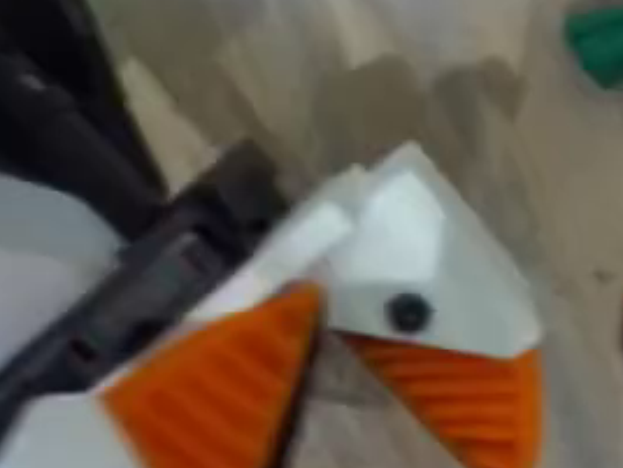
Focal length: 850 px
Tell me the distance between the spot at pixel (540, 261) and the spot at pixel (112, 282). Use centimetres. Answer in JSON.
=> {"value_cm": 22.1}
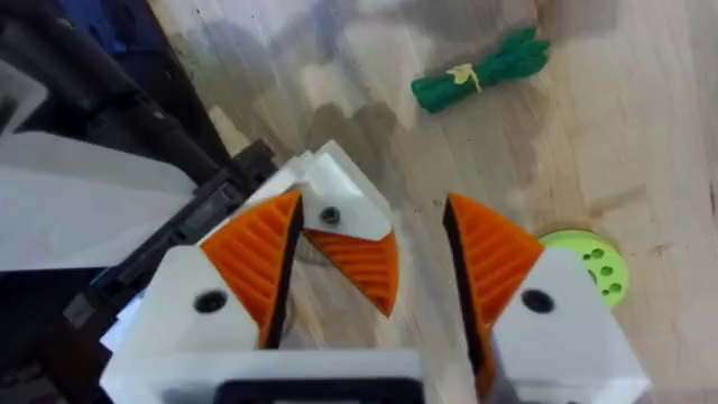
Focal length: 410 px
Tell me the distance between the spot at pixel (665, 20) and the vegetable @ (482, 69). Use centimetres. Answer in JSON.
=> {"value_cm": 12.9}
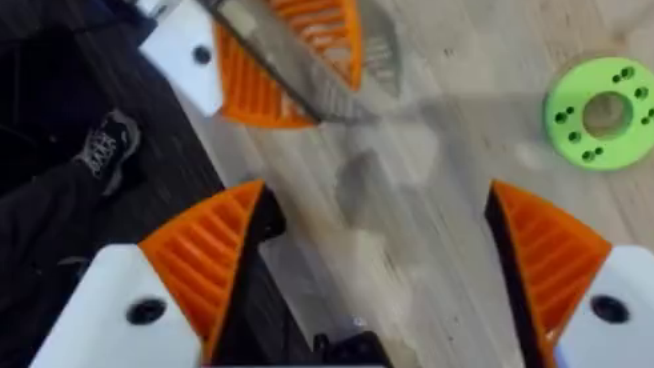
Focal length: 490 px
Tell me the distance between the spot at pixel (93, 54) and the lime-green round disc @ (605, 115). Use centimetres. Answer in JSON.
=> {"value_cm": 140.1}
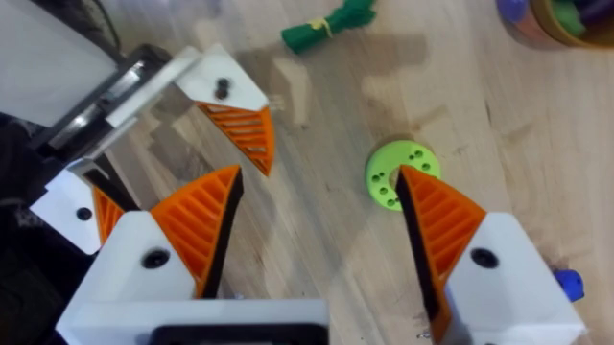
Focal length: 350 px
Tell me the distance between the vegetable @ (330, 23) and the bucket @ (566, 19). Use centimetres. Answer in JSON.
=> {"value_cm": 21.8}
